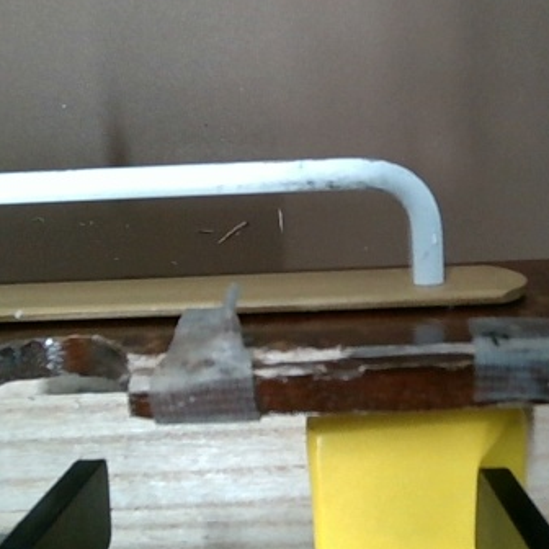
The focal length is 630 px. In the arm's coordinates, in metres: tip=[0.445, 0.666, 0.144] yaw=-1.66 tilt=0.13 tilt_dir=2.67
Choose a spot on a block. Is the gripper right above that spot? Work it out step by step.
Block: pixel (404, 508)
Where the gripper would land: (300, 479)
Gap right in the image ≈ 0.026 m
Gap up in the image ≈ 0.001 m
Image right, in the arm's axes = (cos(yaw), sin(yaw)) = (cos(-1.66), sin(-1.66)) = (-0.089, -0.996)
Image up, in the arm's axes = (-sin(yaw), cos(yaw)) = (0.996, -0.089)
Move = gap right * image right + gap up * image up = 0.026 * (-0.089, -0.996) + 0.001 * (0.996, -0.089) = (-0.001, -0.026) m
Goal = tip + move = (0.445, 0.666) + (-0.001, -0.026) = (0.444, 0.640) m
Distance to move = sqrt((-0.001)^2 + (-0.026)^2) = 0.026 m
Lined up (within 0.02 m)? 0.026 >= 0.02, so no
